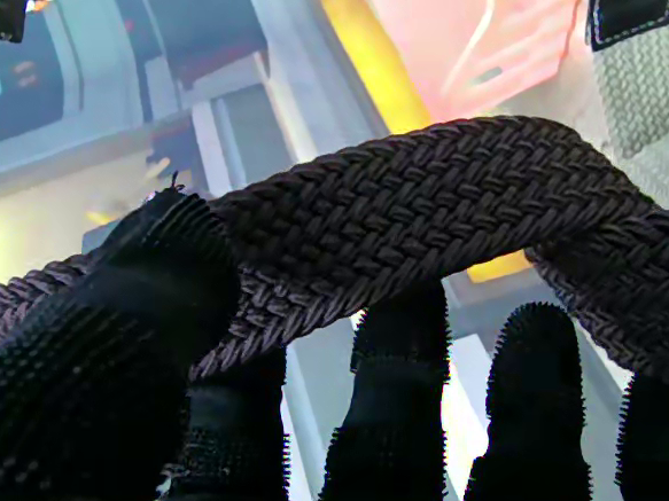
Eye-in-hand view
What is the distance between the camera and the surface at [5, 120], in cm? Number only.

90.9

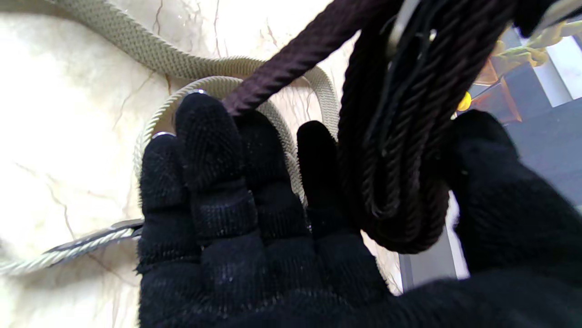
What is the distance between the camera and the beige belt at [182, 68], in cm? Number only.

21.2

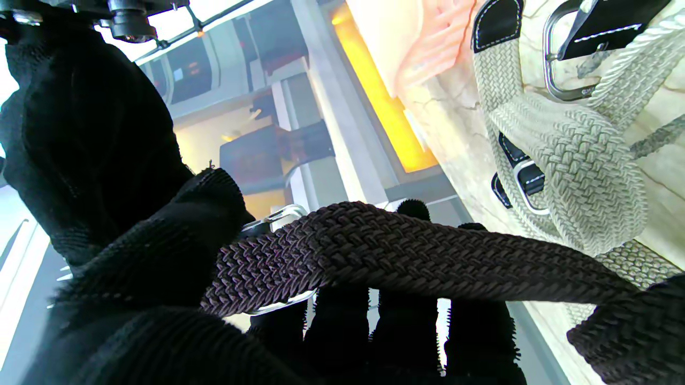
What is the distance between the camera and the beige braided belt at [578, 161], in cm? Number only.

13.1

